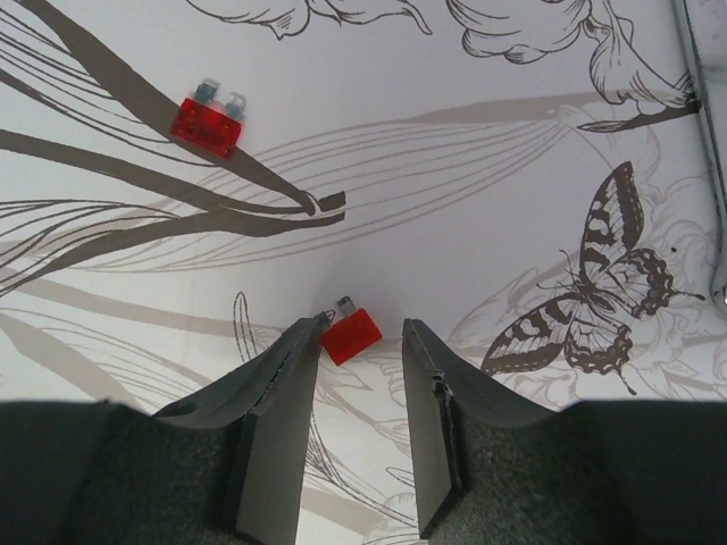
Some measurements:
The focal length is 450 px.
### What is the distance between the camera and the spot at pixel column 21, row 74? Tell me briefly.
Somewhere near 0.128 m.

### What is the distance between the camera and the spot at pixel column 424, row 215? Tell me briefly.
Somewhere near 0.152 m.

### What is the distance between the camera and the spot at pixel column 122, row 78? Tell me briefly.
Somewhere near 0.131 m.

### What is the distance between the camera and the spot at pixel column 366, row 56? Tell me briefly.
Somewhere near 0.140 m.

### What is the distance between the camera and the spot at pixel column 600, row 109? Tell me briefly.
Somewhere near 0.153 m.

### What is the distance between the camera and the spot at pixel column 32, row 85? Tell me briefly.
Somewhere near 0.128 m.

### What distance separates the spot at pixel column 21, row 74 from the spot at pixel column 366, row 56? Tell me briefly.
Approximately 0.101 m.

